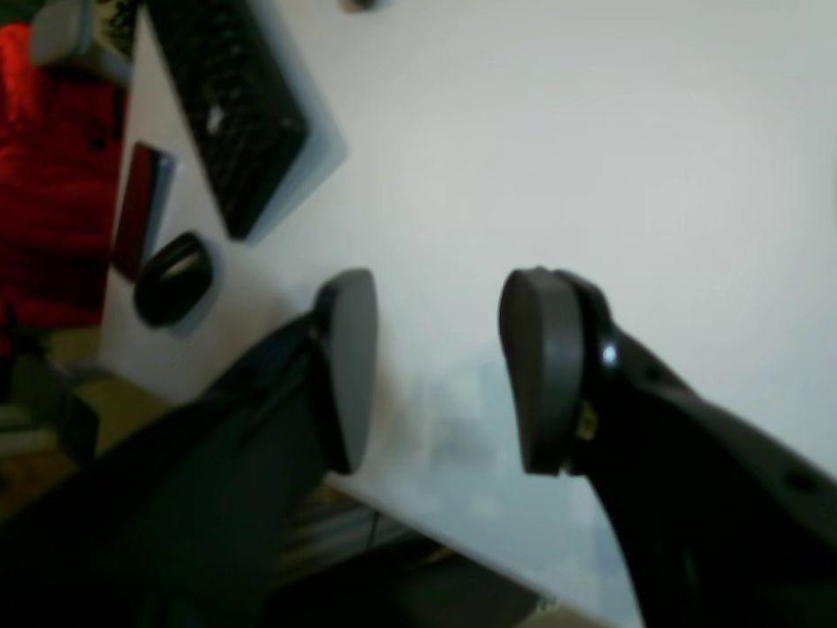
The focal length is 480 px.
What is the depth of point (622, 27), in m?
0.241
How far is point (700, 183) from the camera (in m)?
0.218
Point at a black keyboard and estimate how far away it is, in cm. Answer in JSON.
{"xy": [227, 107], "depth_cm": 37.9}
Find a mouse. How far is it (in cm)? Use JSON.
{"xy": [171, 278], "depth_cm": 41.9}
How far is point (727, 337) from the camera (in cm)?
20.9
